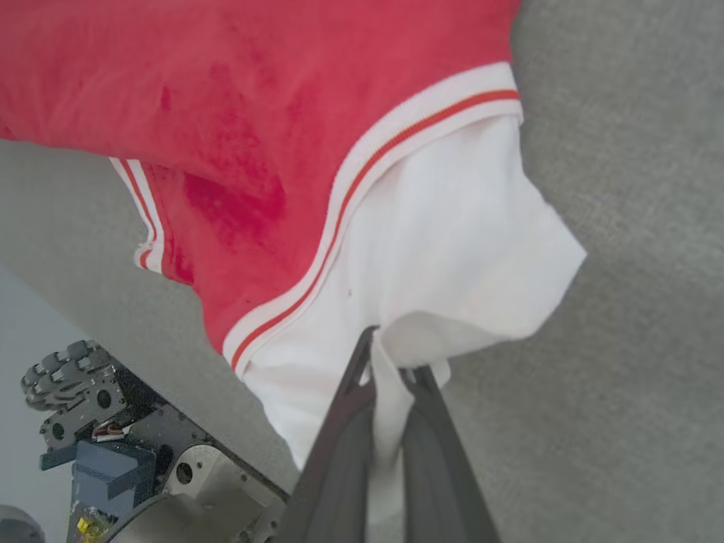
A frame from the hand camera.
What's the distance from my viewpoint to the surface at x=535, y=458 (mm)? About 147 millimeters from the camera.
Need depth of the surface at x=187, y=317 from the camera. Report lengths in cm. Close to 20.6 centimeters.
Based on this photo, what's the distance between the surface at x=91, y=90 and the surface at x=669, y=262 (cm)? Straight line: 25.8 centimeters.
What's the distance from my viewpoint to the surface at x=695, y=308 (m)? Close to 0.126 meters.
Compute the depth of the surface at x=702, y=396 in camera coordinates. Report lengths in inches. 5.0 inches.
